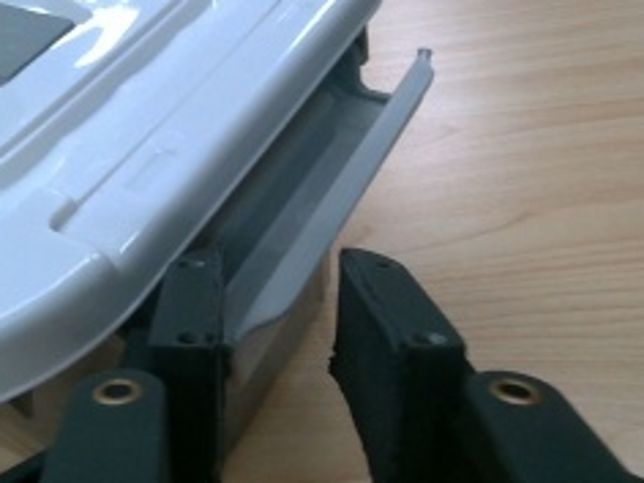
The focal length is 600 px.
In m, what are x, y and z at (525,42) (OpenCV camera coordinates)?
(0.110, -0.110, 0.351)

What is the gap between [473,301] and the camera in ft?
0.77

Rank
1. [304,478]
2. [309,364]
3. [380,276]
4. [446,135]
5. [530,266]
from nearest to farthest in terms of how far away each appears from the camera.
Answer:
[380,276], [304,478], [309,364], [530,266], [446,135]

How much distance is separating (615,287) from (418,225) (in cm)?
7.6

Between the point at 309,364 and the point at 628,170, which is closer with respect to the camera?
the point at 309,364

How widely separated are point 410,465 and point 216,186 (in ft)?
0.21

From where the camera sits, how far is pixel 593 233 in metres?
0.25

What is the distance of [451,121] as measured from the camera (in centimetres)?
31.0

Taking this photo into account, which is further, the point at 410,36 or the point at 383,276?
the point at 410,36

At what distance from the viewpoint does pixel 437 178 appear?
28.2 centimetres

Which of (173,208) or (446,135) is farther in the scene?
(446,135)

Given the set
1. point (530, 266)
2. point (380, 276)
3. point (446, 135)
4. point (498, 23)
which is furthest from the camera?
point (498, 23)

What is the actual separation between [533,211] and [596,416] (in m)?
0.09

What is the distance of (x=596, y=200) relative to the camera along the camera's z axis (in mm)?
264

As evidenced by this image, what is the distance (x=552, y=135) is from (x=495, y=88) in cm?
4.5

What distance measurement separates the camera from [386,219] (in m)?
0.27

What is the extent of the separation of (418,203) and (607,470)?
214 millimetres

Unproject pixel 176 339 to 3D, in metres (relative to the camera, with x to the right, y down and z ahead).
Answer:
(-0.019, 0.013, 0.075)

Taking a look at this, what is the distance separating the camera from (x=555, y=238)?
0.826 ft

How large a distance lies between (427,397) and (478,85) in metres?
0.28

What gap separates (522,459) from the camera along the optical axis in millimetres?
62

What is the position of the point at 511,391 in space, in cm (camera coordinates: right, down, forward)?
(2.3, 1.8, 7.6)

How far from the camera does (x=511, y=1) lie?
1.255 ft
